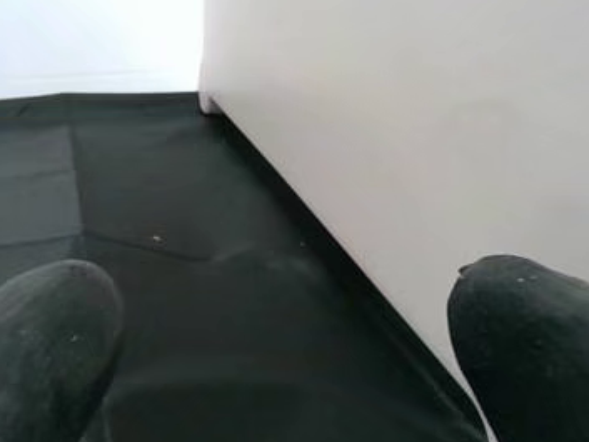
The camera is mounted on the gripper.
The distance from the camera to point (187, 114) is 54.7 cm.
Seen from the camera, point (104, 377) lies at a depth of 8.5 cm.
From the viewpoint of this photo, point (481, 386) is 9.5 cm away.
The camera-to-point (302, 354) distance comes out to 24.2 cm.
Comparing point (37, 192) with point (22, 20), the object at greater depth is point (22, 20).
